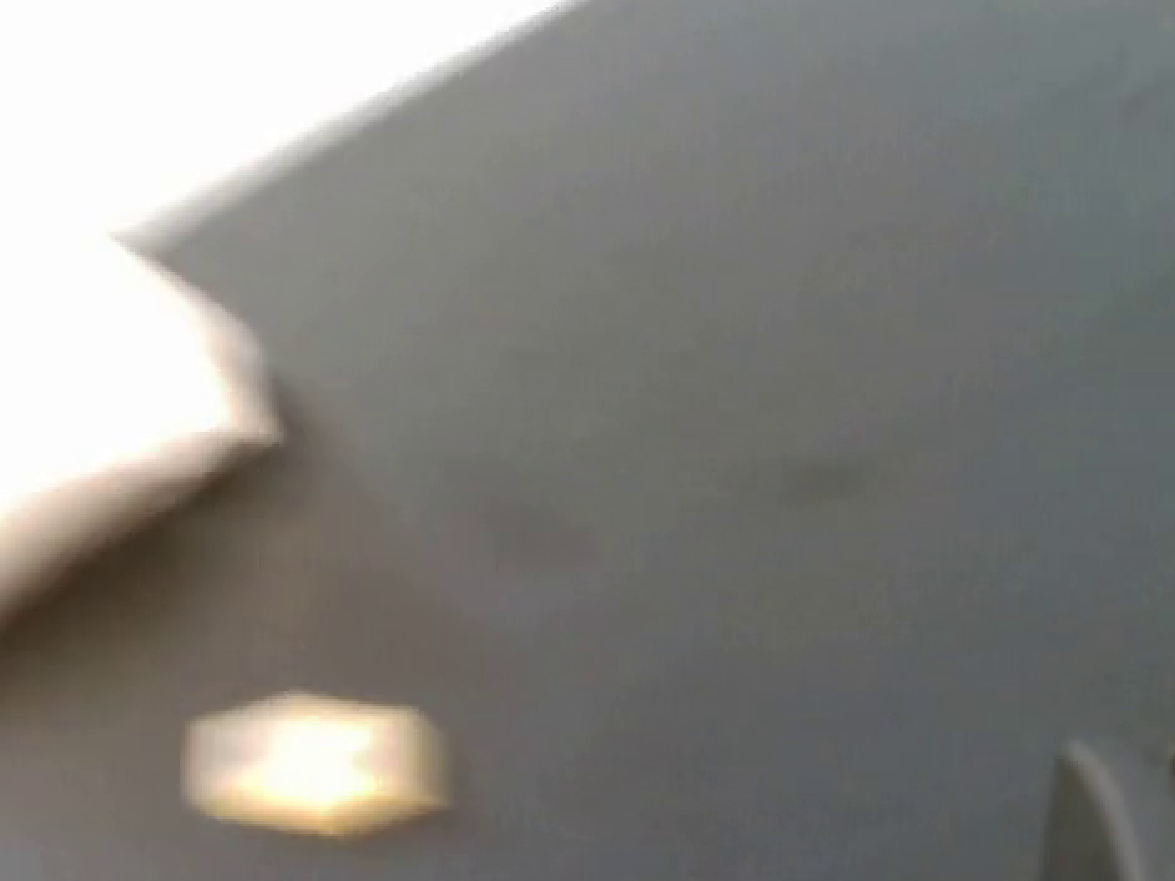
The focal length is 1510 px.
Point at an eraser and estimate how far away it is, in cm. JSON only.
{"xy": [313, 764], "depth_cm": 36.9}
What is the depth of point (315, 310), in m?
0.495
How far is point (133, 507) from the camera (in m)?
0.463
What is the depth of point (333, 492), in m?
0.432
